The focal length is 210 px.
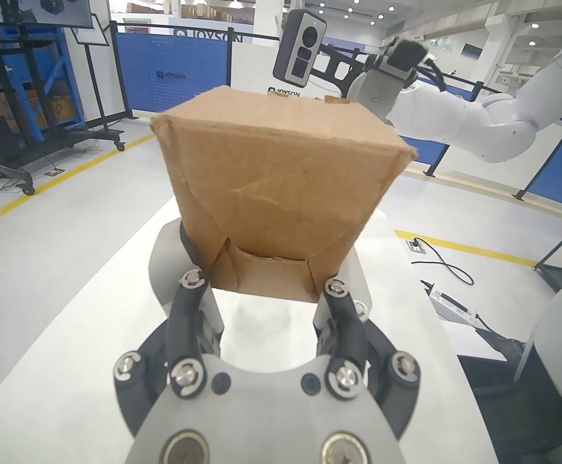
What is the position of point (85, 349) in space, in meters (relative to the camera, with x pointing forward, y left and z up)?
(0.239, 0.222, -0.138)

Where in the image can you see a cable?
(443, 264)

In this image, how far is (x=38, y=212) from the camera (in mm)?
1257

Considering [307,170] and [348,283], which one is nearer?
[307,170]

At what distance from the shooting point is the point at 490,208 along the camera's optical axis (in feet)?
7.316

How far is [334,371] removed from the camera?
5.9cm

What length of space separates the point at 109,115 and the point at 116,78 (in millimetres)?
525

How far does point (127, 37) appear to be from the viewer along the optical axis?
2419 millimetres

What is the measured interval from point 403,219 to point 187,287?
219.1cm

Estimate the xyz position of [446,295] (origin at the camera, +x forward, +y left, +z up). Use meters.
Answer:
(1.115, -0.985, -0.328)

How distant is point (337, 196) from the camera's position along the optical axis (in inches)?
2.63

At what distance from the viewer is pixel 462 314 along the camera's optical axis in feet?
3.423

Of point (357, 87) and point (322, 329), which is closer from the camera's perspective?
point (322, 329)

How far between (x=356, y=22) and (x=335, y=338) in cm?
700.7

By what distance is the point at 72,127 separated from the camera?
208.2 cm

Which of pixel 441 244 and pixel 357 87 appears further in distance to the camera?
pixel 441 244

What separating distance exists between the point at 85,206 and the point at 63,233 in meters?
0.291

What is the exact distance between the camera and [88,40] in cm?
168.6
